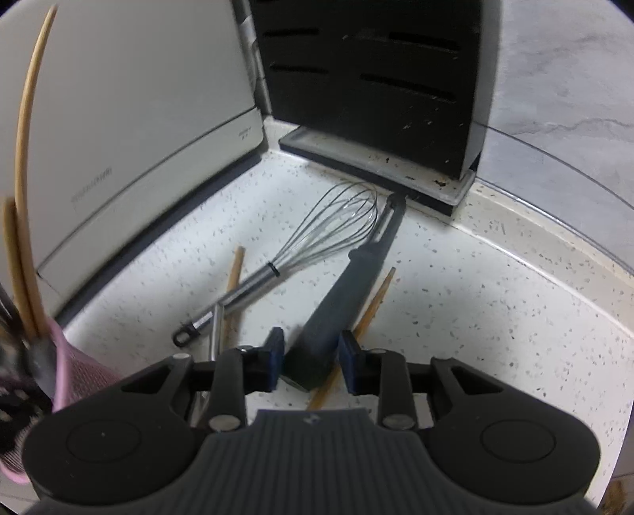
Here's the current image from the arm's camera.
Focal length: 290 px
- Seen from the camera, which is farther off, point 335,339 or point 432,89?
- Point 335,339.
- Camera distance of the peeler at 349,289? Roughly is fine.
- Around 7 in.
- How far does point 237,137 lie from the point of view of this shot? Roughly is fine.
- Around 11 in.
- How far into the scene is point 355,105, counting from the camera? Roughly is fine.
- Around 7 in.
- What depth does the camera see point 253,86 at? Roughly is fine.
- Around 11 in.
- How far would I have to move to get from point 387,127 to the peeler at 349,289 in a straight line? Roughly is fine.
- Around 4 in.
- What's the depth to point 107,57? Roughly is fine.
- Around 5 in.
